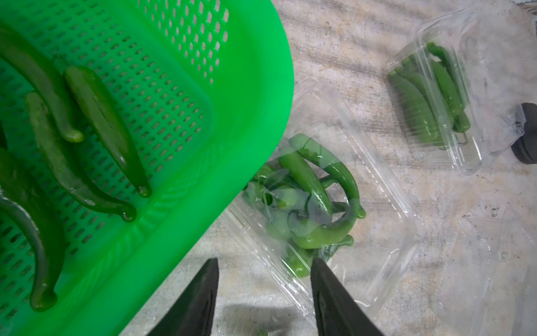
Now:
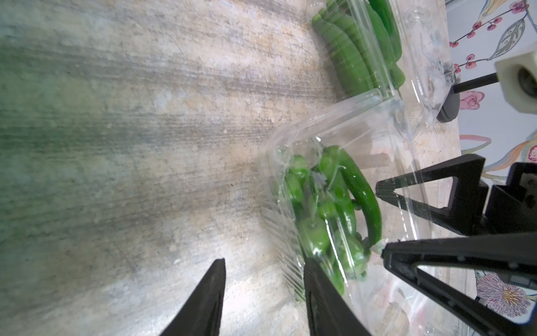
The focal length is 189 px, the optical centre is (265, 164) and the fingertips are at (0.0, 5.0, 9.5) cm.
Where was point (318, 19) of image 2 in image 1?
[394, 74]
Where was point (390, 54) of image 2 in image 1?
[456, 102]
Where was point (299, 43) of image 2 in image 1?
[377, 92]
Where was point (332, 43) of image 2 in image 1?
[404, 93]
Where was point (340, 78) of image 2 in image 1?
[407, 119]
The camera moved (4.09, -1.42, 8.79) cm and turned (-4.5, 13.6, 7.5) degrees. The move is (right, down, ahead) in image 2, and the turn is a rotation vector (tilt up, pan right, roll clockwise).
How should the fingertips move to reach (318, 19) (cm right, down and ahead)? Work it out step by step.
Match in image 1: (394, 74)
Lens distortion: small
Without the rotation = (394, 74) rotated by (4.5, -13.6, -7.5) degrees = (328, 54)
Shift in y = 54 - 19 = 35 px
Pixels from centre = 54 - 164 = -110 px
Depth = (focal length × move down - pixels from centre × move ahead) / shift = (189 × (-1.42) - (-110) × 8.79) / 35 = (-268.38 - (-966.9)) / 35 = 698.52 / 35 = 20.0 cm
Right of the camera ≈ 5.6 cm
Down from the camera ≈ -14.4 cm
Offset = (right, down, depth) - fingertips = (5.6, -14.4, 20.0) - (0.0, 5.0, 9.5) = (5.6, -19.4, 10.5) cm
Between the fingers? no
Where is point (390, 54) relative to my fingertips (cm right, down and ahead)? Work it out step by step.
Match in image 1: (456, 102)
Lens distortion: small, but non-square pixels can throw off triangulation
Depth by eye ≈ 19.8 cm
Right of the camera ≈ 13.1 cm
Down from the camera ≈ -10.8 cm
Offset = (right, down, depth) - fingertips = (13.1, -10.8, 19.8) - (0.0, 5.0, 9.5) = (13.1, -15.8, 10.3) cm
Between the fingers? no
